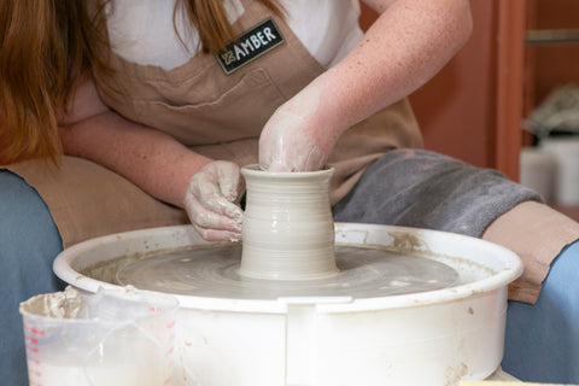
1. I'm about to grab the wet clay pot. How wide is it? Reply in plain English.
A gripper closing on the wet clay pot needs an opening of about 10.0 cm.
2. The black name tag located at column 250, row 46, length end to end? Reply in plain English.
The estimate for the length of the black name tag located at column 250, row 46 is 7.4 cm.
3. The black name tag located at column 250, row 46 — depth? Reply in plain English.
The z-distance from the camera to the black name tag located at column 250, row 46 is 118.5 cm.
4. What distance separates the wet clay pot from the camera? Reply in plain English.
Looking through the camera, the wet clay pot is about 101.5 cm away.
